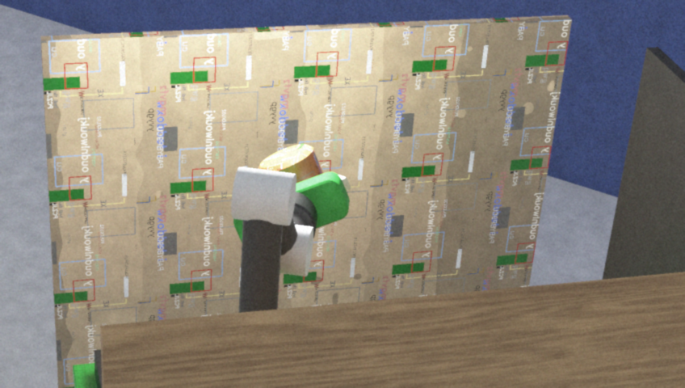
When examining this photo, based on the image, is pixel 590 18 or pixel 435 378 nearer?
pixel 435 378

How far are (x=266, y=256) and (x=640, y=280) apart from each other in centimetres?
44.8

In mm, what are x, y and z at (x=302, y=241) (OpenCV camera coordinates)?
(-49, 58, 1666)

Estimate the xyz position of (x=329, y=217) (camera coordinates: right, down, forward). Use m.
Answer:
(-0.018, 0.032, 1.807)

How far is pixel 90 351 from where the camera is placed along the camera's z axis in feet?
8.35

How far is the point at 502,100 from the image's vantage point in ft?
8.18

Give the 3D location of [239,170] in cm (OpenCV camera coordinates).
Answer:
(-12.1, -2.7, 159.3)

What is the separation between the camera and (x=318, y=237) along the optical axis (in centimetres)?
254.4

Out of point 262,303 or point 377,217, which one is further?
point 377,217

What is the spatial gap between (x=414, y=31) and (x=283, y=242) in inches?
32.65

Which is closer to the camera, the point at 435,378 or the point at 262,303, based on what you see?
the point at 435,378

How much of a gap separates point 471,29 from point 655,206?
1.595 ft

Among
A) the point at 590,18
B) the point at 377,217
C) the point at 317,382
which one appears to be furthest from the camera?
the point at 590,18

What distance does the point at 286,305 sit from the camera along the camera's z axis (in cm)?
260.4

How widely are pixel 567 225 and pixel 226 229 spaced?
188.5cm

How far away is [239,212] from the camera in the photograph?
1.59 m

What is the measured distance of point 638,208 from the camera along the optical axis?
7.204 ft

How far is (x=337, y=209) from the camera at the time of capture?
1.80 m

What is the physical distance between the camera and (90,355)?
100.37 inches

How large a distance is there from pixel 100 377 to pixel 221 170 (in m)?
0.51

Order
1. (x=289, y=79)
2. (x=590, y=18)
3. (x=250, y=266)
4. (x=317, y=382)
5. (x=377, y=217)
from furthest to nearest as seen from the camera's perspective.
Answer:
1. (x=590, y=18)
2. (x=377, y=217)
3. (x=289, y=79)
4. (x=250, y=266)
5. (x=317, y=382)

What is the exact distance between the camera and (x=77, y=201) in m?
2.38

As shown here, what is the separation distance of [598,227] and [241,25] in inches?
58.19
